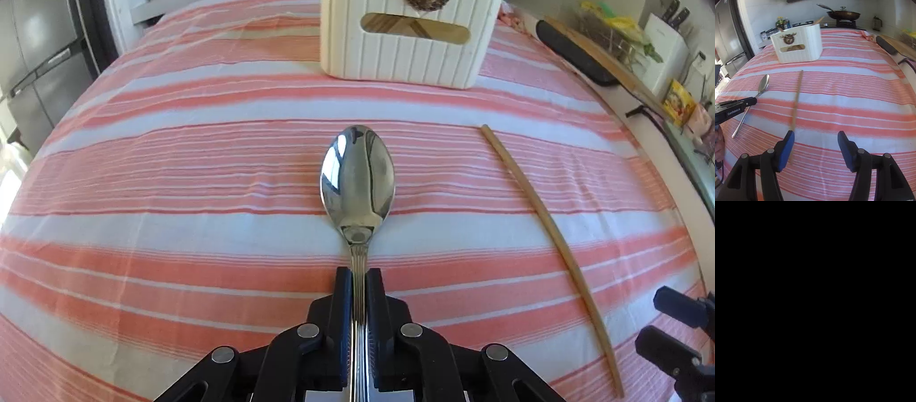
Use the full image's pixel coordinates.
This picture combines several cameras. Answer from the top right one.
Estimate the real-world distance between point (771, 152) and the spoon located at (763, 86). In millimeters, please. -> ~212 millimeters
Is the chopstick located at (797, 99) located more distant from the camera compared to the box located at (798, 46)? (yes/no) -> No
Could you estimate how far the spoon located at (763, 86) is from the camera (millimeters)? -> Estimated at 232 millimeters.
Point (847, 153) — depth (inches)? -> Around 2.9 inches.
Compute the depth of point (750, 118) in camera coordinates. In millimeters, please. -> Estimated at 184 millimeters.
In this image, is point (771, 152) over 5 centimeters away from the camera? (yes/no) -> Yes
